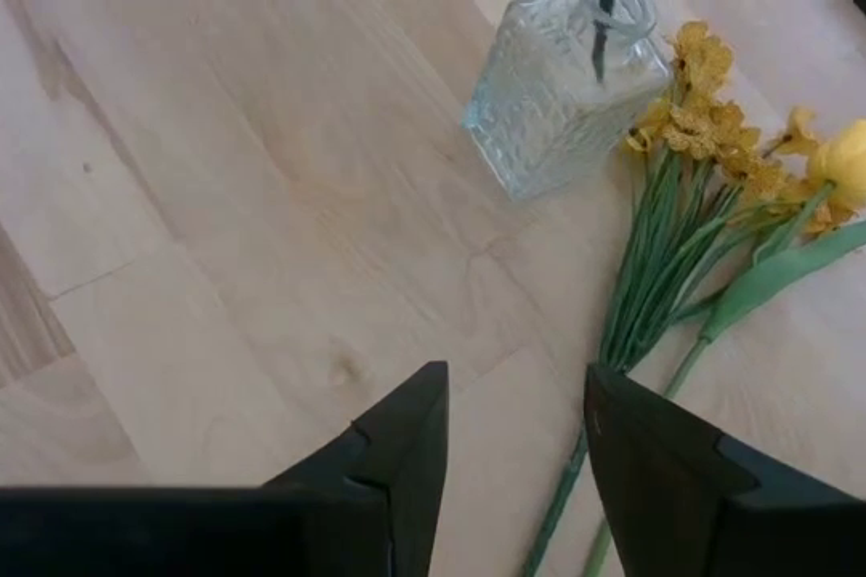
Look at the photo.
Q1. The stem at x=573, y=467: how do the jaws need to move on all three axes to get there? Reply in plain English.
A1. It's 0.032 m to the right, 0.088 m down and 0.078 m forward.

Q2. Which way is the yellow tulip at x=855, y=161 from the fingertips, left or right, and how far? Reply in plain English.
A2. Approximately 0.191 m to the right.

Q3. Gripper-frame vertical error to the yellow tulip at x=855, y=161? Reply in plain English.
A3. Approximately 0.025 m up.

Q4. how far sideways is the leaf at x=794, y=263 from the tool tip
Reply in plain English.
A4. 0.145 m to the right, roughly.

Q5. Robot, how far forward along the tool axis is the leaf at x=794, y=263 from your fingertips? Reply in plain English.
A5. It's 0.140 m.

